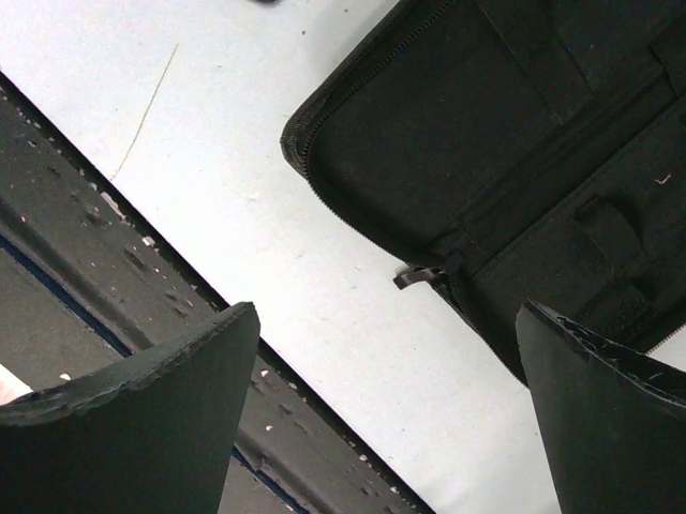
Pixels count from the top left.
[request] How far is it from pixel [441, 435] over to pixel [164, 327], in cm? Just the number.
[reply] 17.5
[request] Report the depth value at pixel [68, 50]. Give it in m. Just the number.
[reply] 0.224
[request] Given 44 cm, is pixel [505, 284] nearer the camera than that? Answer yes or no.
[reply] yes
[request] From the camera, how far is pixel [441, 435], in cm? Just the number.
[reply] 28.0
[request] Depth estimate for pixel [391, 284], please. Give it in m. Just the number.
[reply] 0.250
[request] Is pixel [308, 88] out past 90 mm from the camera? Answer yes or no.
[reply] yes
